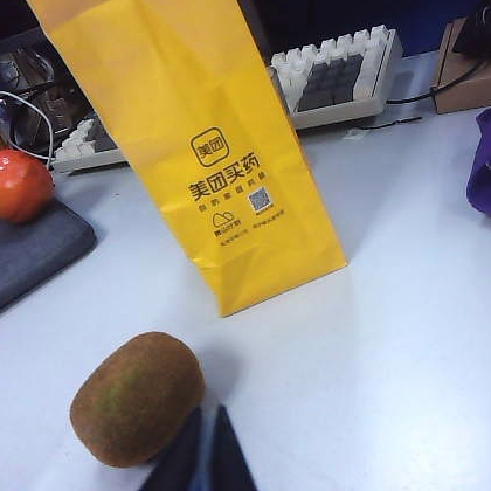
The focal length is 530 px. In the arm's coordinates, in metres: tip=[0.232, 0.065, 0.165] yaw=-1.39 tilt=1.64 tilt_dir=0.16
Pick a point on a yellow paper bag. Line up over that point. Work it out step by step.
Yellow paper bag: at (136, 6)
Where the gripper would land: below the image
Offset right in the image ≈ -0.039 m
Offset up in the image ≈ 0.216 m
Image right, in the arm's axes = (cos(yaw), sin(yaw)) = (cos(-1.39), sin(-1.39)) = (0.180, -0.984)
Image up, in the arm's axes = (-sin(yaw), cos(yaw)) = (0.984, 0.180)
Move = offset right · image right + offset up · image up = -0.039 · (0.180, -0.984) + 0.216 · (0.984, 0.180) = (0.206, 0.077) m
Goal = tip + move = (0.232, 0.065) + (0.206, 0.077) = (0.438, 0.142) m
Distance to move = √(0.206² + 0.077²) = 0.220 m
Lined up before moving (within 0.02 m)? 0.220 ≥ 0.02, so no
